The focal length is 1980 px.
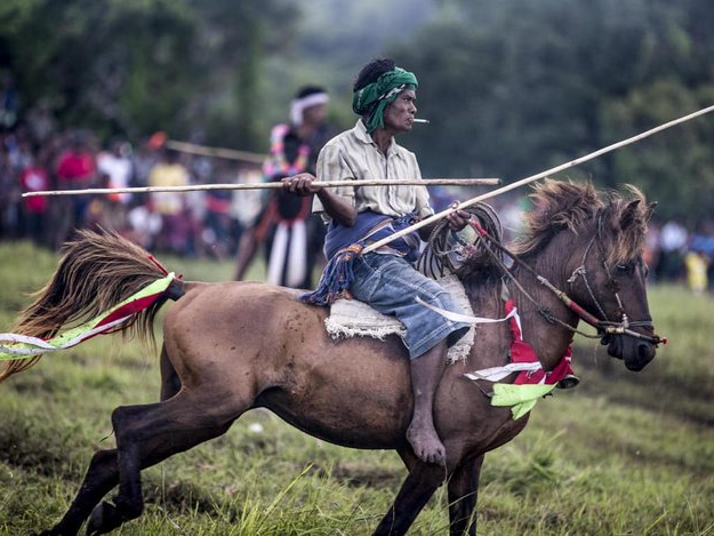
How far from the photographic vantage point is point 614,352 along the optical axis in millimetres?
11452

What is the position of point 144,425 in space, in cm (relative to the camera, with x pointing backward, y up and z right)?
(-1099, -88, -118)

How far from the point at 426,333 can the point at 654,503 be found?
14.3ft

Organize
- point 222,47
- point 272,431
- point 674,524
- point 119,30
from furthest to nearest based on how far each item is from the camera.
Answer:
point 222,47 > point 119,30 > point 272,431 > point 674,524

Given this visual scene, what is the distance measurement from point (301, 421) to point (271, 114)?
6862cm

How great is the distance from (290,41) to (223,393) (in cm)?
6473

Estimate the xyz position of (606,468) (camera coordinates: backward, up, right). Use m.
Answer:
(-17.19, -1.74, 2.17)

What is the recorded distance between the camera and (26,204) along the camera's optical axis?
116 feet

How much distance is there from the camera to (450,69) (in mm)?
73560

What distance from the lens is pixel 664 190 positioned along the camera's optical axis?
197 ft

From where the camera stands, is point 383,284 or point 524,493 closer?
point 383,284

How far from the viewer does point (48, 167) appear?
35.9 metres

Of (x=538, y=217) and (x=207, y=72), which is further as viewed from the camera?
(x=207, y=72)

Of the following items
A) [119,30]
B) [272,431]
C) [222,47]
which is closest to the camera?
[272,431]

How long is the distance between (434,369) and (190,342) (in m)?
1.40

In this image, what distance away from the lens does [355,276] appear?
38.5ft

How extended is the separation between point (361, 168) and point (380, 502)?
10.2ft

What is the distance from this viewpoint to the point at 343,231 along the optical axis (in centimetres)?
1196

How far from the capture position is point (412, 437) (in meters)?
10.9

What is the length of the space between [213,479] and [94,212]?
2249 centimetres

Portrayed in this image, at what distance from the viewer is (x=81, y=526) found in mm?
11665

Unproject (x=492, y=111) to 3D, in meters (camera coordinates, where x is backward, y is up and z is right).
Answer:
(-72.56, 5.74, 4.99)

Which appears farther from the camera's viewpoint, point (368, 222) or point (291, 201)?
point (291, 201)
